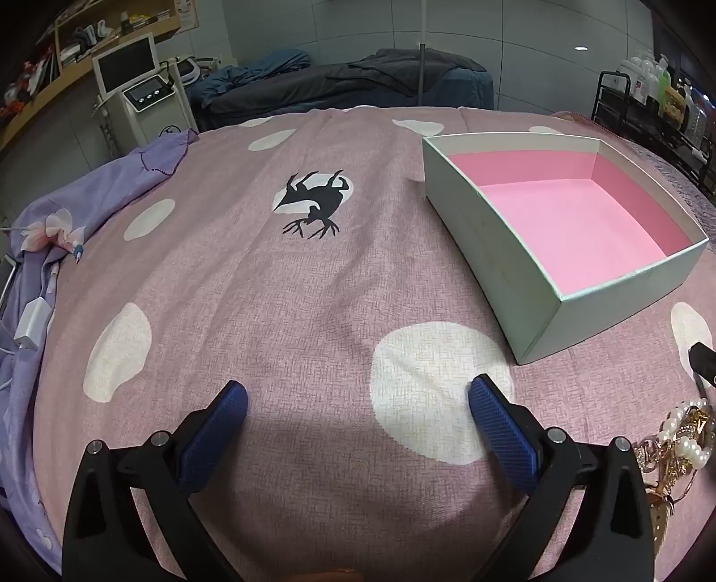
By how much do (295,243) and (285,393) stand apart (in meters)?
0.100

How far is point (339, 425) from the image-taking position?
0.322 ft

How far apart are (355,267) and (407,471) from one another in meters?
0.108

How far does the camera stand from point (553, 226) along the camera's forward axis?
0.155 m

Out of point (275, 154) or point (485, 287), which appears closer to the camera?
point (485, 287)

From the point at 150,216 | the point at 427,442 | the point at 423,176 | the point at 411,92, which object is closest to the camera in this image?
the point at 427,442

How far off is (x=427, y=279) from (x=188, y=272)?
15.6 centimetres

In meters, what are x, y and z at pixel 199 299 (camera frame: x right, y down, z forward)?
(-0.097, -0.001, 0.149)

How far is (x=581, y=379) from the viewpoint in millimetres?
93

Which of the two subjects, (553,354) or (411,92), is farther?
(411,92)

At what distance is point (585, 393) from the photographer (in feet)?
0.290

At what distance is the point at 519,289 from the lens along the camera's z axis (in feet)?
0.315

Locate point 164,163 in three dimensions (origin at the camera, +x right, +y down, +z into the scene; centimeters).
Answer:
(-30.7, -22.0, 31.4)

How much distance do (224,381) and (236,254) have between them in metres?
0.091

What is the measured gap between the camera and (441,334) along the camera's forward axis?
4.80 inches

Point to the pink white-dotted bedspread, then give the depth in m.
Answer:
(278, 314), 0.137 m

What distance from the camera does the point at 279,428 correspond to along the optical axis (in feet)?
0.325

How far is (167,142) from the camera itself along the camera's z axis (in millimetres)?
339
